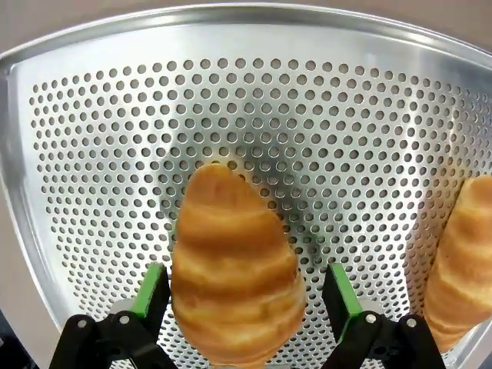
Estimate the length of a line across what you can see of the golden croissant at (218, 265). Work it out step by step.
Physical span ≈ 5.8 cm
Opposite edges: (172, 265), (297, 265)
Span in the image = 297 - 172 = 125 px
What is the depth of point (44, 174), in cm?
14.0
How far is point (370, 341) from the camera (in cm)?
7.4
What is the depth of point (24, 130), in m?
0.130
